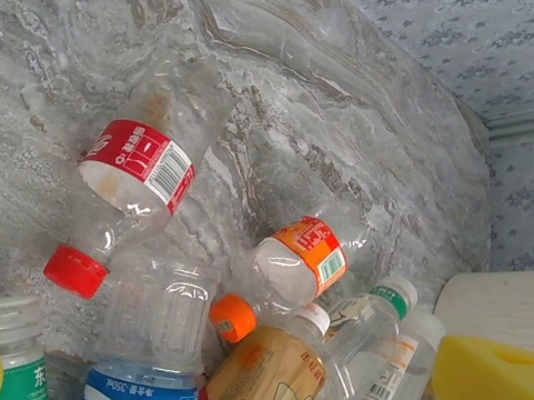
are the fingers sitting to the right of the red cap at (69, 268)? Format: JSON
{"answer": true}
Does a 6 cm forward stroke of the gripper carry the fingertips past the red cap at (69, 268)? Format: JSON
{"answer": false}
